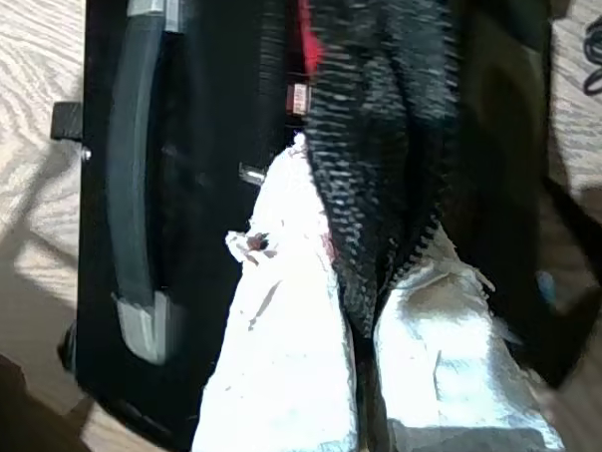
Say the depth of pixel (x=565, y=54).
=> roughly 41.3 cm
Checking: how far is pixel (x=589, y=198) from my camera right now?
=> roughly 41.7 cm
Pixel (x=578, y=100) vs pixel (x=11, y=388): is the first one farther from the camera? (Y/N)
=> N
depth of pixel (x=18, y=382)
=> roughly 54.4 cm
Camera distance of pixel (x=42, y=83)?
=> roughly 51.3 cm
How far does pixel (x=46, y=77) lie from the point of view of this shot?
=> roughly 51.2 cm
